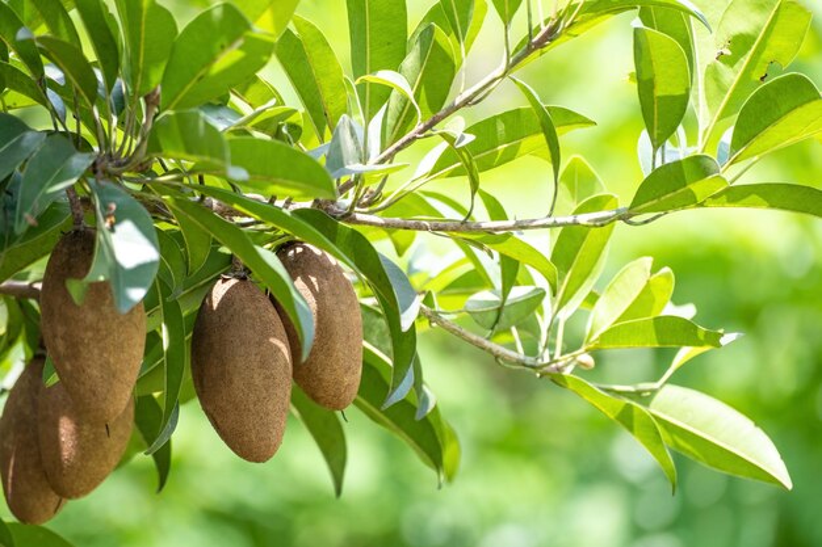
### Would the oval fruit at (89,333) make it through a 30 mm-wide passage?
no

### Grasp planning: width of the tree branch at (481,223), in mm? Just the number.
5

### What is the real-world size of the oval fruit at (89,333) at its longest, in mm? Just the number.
77

